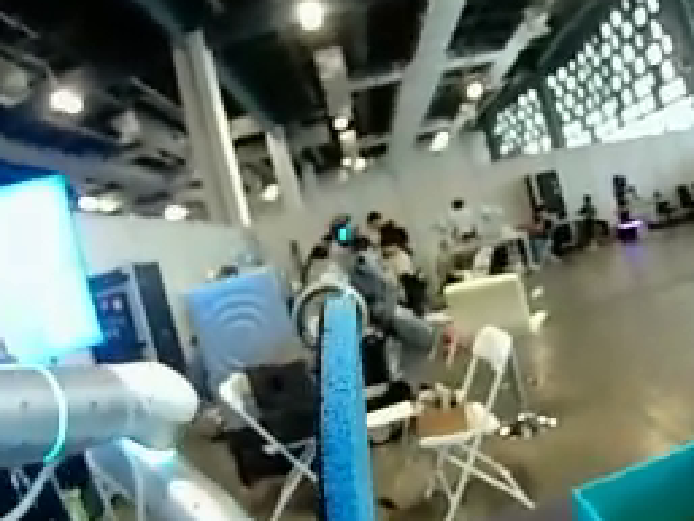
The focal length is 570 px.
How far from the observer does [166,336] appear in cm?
515.4

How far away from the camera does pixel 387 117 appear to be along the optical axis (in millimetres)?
7708

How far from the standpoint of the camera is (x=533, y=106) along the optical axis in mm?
7825

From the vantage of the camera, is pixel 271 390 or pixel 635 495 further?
pixel 271 390

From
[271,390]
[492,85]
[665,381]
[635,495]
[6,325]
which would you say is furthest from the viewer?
[492,85]

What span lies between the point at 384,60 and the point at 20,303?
6.811 meters

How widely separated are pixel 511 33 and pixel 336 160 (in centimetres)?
313.0

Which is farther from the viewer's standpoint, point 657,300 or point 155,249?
point 155,249

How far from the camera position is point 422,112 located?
7.536m

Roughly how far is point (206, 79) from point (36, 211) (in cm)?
487.0

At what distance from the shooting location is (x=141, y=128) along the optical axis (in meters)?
6.897

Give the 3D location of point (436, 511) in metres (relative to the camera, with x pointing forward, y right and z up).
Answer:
(2.445, 0.415, -1.164)

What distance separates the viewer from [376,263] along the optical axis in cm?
359.3

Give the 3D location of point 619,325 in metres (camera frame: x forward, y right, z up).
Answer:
(4.525, 2.368, -0.522)

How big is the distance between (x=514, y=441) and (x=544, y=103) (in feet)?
20.206

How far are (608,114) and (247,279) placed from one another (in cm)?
640.0

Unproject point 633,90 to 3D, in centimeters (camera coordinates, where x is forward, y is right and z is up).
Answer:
(709.1, 399.5, 250.1)

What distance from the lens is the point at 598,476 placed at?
2292 mm

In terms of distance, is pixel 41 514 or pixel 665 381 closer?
pixel 41 514

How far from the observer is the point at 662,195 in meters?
7.081

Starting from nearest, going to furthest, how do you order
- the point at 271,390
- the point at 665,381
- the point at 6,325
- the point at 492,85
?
the point at 6,325 → the point at 271,390 → the point at 665,381 → the point at 492,85

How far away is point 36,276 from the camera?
1793mm

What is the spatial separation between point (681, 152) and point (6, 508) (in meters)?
8.162
